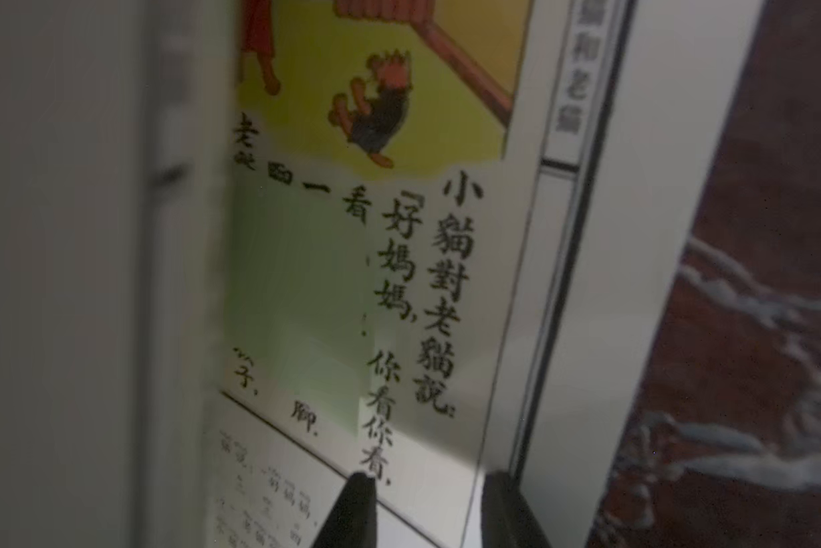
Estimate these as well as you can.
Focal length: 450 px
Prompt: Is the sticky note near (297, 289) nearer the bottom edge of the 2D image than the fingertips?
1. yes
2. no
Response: 2.

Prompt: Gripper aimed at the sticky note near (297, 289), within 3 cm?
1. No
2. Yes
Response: 1.

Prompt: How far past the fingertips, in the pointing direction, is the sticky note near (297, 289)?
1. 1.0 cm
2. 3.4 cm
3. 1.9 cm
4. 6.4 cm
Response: 2.

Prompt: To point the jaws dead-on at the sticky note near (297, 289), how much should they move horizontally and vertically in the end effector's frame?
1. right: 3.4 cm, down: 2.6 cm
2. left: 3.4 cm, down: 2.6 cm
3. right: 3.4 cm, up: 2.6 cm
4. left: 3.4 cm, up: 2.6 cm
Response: 4.

